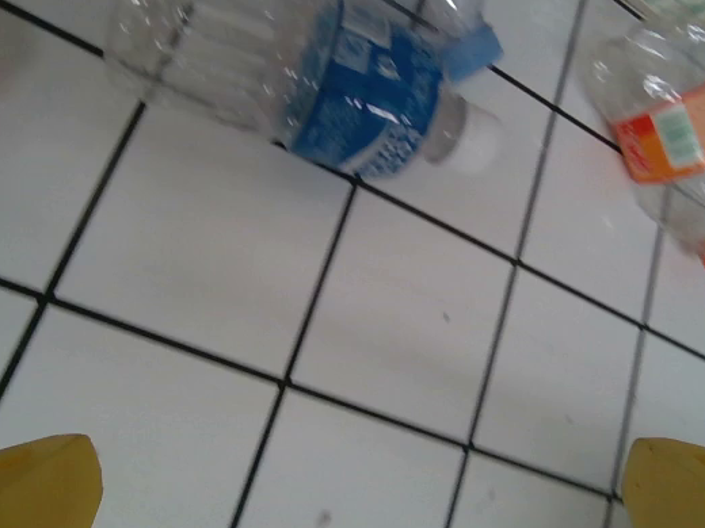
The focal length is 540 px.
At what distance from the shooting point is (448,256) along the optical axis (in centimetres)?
27.2

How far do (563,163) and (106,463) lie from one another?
0.277 m

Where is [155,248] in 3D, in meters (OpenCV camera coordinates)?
(-0.080, -0.006, 0.219)

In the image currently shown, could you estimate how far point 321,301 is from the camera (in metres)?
0.243

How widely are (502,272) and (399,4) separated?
15.1cm

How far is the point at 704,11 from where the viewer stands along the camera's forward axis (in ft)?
1.089

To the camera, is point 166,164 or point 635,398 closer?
point 166,164

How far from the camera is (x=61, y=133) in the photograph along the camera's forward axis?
0.211 metres

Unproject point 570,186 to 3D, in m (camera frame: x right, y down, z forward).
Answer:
(0.127, -0.045, 0.311)

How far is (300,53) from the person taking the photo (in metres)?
0.210

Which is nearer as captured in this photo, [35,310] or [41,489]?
[41,489]

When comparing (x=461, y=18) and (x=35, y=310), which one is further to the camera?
(x=461, y=18)

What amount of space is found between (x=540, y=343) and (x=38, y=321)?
0.776 ft

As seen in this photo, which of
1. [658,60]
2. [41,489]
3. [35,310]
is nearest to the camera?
[41,489]

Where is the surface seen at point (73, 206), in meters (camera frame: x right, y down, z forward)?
(-0.109, -0.023, 0.209)

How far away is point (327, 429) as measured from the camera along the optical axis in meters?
0.236

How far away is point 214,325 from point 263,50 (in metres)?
0.128

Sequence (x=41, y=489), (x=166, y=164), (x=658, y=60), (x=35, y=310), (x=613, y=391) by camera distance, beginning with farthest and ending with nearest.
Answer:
(x=613, y=391) → (x=658, y=60) → (x=166, y=164) → (x=35, y=310) → (x=41, y=489)

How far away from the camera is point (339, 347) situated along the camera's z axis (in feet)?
0.798

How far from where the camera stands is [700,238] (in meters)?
0.314

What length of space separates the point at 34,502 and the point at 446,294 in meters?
0.214

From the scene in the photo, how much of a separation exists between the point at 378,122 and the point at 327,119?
19 mm

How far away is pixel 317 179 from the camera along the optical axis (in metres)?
0.251
